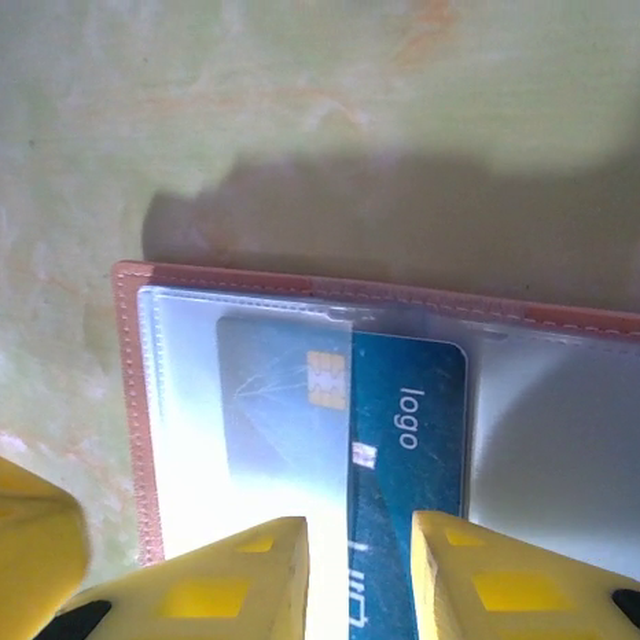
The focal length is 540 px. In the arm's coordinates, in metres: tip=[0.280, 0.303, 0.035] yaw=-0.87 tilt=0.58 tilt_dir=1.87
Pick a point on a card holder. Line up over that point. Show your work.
Card holder: at (625, 436)
Where the gripper would land: (387, 512)
Offset right in the picture ≈ 0.039 m
Offset up in the picture ≈ 0.020 m
Picture right, in the arm's axes = (cos(yaw), sin(yaw)) = (cos(-0.87), sin(-0.87)) = (0.645, -0.764)
Picture up, in the arm's axes = (-sin(yaw), cos(yaw)) = (0.764, 0.645)
Move = offset right × picture right + offset up × picture up = 0.039 × (0.645, -0.764) + 0.020 × (0.764, 0.645) = (0.040, -0.017) m
Goal = tip + move = (0.280, 0.303) + (0.040, -0.017) = (0.320, 0.286) m
Length of the move = √(0.040² + (-0.017)²) = 0.043 m
Lined up already (within 0.02 m)? 0.043 ≥ 0.02, so no
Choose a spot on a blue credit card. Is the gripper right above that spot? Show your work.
Blue credit card: at (408, 381)
Where the gripper would land: (387, 512)
Offset right in the picture ≈ 0.004 m
Offset up in the picture ≈ 0.027 m
Picture right, in the arm's axes = (cos(yaw), sin(yaw)) = (cos(-0.87), sin(-0.87)) = (0.645, -0.764)
Picture up, in the arm's axes = (-sin(yaw), cos(yaw)) = (0.764, 0.645)
Move = offset right × picture right + offset up × picture up = 0.004 × (0.645, -0.764) + 0.027 × (0.764, 0.645) = (0.023, 0.014) m
Goal = tip + move = (0.280, 0.303) + (0.023, 0.014) = (0.303, 0.317) m
Length of the move = √(0.023² + 0.014²) = 0.027 m
Lined up (within 0.02 m)? 0.027 ≥ 0.02, so no
